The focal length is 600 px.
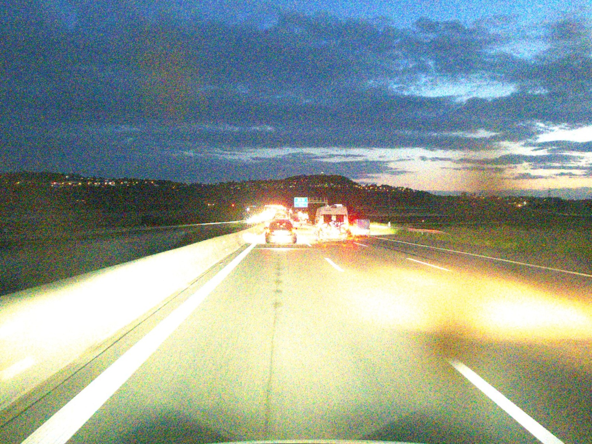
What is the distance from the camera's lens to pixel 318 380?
568cm

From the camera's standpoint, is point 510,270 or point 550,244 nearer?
point 510,270

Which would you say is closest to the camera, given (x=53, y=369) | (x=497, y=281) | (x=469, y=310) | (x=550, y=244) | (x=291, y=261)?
(x=53, y=369)

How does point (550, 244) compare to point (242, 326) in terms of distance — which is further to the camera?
point (550, 244)

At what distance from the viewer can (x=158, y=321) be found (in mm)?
8949

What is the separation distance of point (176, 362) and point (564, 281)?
41.1 feet

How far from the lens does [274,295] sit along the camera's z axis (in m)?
12.3

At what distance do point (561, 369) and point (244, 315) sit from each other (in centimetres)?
485

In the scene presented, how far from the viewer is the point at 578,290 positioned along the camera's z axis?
1362 cm

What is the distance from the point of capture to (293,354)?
6895 millimetres

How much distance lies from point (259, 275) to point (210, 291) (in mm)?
3945

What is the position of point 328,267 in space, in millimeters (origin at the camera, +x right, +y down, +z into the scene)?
(1068, 1425, 19555)

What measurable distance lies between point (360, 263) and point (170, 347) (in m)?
14.8

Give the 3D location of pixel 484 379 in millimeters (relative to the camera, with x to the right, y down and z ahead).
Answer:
(1850, 1467, 5876)

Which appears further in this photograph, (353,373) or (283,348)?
(283,348)

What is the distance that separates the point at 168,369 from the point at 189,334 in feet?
6.27

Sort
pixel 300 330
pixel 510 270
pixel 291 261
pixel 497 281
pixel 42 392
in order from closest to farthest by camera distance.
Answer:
1. pixel 42 392
2. pixel 300 330
3. pixel 497 281
4. pixel 510 270
5. pixel 291 261

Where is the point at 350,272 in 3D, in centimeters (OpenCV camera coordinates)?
(162, 143, 1778)

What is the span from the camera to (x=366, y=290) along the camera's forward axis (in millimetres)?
13387

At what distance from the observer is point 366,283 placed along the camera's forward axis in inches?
581

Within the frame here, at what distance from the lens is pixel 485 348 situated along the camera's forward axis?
7337 mm

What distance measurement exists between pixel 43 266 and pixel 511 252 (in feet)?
75.5

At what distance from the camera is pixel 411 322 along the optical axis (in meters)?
9.18
